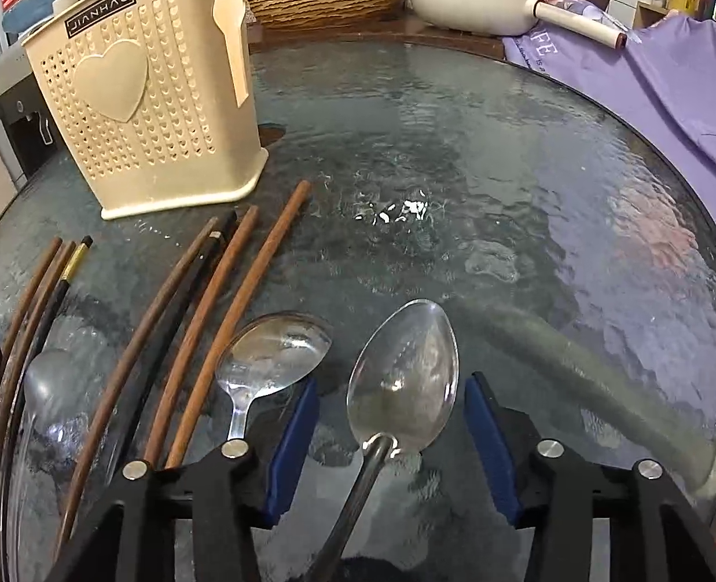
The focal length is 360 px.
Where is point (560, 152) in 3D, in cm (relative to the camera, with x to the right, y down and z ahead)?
(16.1, -11.3, 23.8)

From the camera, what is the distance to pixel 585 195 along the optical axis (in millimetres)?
202

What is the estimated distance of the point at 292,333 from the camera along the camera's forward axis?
0.141m

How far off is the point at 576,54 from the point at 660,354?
0.611 metres

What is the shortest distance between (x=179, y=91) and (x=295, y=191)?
9.4 centimetres

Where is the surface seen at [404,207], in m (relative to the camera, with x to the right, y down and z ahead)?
(0.026, -0.047, 0.197)

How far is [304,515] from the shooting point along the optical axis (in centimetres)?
10.3

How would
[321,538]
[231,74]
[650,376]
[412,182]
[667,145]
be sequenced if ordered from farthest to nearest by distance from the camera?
[667,145] > [412,182] > [231,74] > [650,376] > [321,538]

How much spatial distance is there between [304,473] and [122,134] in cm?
20.9

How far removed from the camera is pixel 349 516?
0.098m

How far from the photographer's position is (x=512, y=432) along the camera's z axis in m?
0.078

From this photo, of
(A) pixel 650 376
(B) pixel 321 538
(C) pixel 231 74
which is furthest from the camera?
(C) pixel 231 74

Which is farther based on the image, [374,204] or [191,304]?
[374,204]

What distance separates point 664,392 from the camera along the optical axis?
4.45 inches

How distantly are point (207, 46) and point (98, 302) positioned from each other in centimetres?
15.2

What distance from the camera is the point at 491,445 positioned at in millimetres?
80

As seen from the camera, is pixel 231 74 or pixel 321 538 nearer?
pixel 321 538

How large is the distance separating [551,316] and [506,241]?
0.051m

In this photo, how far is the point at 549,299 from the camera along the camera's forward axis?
151 millimetres

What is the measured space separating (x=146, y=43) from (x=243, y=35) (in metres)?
0.066

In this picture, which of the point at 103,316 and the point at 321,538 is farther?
the point at 103,316

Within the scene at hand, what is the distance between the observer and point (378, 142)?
248 millimetres

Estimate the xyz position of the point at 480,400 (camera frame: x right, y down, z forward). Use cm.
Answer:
(3.5, 3.2, 9.6)
